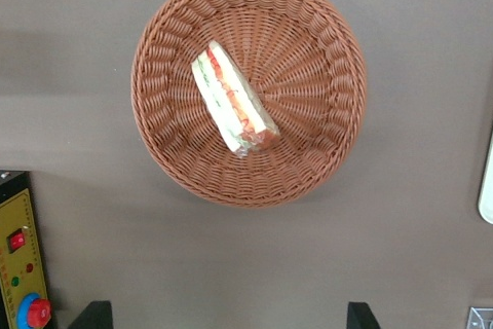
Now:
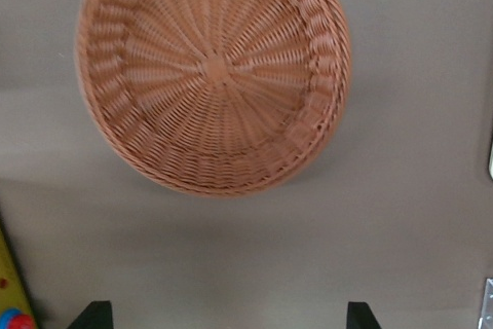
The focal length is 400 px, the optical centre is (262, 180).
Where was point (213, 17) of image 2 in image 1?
[251, 51]
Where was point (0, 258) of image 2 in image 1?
[30, 244]
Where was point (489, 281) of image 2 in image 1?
[473, 309]
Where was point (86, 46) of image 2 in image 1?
[142, 64]
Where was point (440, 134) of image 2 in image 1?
[437, 170]
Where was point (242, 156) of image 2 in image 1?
[262, 173]
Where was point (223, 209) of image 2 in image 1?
[238, 219]
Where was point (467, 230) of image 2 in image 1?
[456, 260]
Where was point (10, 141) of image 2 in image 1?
[57, 139]
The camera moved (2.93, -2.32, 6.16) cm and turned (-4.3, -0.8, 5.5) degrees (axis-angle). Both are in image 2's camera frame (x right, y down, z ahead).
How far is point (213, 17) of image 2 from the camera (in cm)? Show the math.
Match in image 1: (251, 51)
Lens distortion: small
Without the rotation = (251, 51) rotated by (4.3, 0.8, -5.5) degrees = (242, 19)
Disparity in x = 242 - 213 = 29 px
Pixels from centre = 242 - 262 = -20 px
Depth = (focal length * move right - pixels from centre * move ahead) / disparity = (400 * 2.93 - (-20) * 6.16) / 29 = (1172 - (-123.2)) / 29 = 1295.2 / 29 = 44.7 cm
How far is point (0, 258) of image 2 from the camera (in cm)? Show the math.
Match in image 1: (30, 244)
Lens distortion: small
Without the rotation = (30, 244) rotated by (4.3, 0.8, -5.5) degrees = (46, 234)
Disparity in x = 46 - 0 = 46 px
Pixels from centre = 46 - 262 = -216 px
Depth = (focal length * move right - pixels from centre * move ahead) / disparity = (400 * 2.93 - (-216) * 6.16) / 46 = (1172 - (-1330.56)) / 46 = 2502.56 / 46 = 54.4 cm
